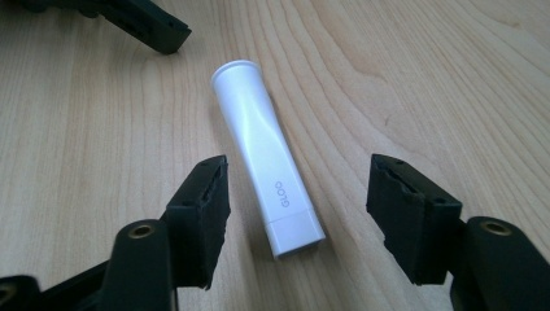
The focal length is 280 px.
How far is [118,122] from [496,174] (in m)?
0.189

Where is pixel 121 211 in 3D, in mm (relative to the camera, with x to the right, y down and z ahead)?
(-70, 26, 127)

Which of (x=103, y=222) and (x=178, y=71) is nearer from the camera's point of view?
(x=103, y=222)

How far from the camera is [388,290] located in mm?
108

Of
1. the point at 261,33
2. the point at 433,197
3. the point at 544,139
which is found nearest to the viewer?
the point at 433,197

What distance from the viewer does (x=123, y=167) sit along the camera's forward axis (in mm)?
138

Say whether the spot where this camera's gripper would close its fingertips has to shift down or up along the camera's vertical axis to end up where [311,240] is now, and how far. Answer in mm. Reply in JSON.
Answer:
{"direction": "down", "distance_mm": 23}

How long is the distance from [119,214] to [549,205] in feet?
0.619

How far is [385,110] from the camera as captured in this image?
0.148 meters

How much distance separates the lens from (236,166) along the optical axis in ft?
0.445

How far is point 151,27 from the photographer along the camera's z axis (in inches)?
5.93

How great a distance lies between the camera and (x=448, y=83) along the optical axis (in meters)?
0.154

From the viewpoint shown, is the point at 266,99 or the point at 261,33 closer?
the point at 266,99

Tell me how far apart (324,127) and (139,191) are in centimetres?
9.5

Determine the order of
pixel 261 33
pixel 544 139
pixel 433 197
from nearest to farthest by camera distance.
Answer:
pixel 433 197 < pixel 544 139 < pixel 261 33

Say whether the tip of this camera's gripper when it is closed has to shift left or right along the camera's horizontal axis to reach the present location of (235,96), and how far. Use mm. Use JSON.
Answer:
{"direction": "left", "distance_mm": 26}

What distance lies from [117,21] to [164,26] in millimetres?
23

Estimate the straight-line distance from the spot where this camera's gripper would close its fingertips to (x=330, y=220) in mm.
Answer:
28

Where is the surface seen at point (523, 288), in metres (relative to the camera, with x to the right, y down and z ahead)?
(0.043, 0.023, 0.049)

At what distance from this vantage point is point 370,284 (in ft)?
0.360

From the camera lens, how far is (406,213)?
74mm

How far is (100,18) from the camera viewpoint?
191 millimetres

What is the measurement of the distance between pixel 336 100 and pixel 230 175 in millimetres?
69

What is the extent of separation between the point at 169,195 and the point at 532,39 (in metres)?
0.224

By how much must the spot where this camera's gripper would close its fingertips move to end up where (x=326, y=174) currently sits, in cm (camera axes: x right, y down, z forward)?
(1.5, 0.2, 2.0)

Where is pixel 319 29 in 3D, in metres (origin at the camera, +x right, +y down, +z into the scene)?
(0.029, -0.081, 0.179)

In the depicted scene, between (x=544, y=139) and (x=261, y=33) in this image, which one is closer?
(x=544, y=139)
